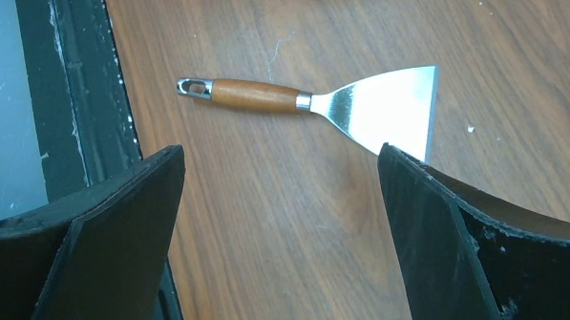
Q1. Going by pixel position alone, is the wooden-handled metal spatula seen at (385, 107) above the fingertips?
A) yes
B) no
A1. A) yes

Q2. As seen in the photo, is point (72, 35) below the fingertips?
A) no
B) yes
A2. A) no

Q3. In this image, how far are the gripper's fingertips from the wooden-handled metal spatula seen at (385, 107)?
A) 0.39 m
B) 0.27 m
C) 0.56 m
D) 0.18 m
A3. D) 0.18 m

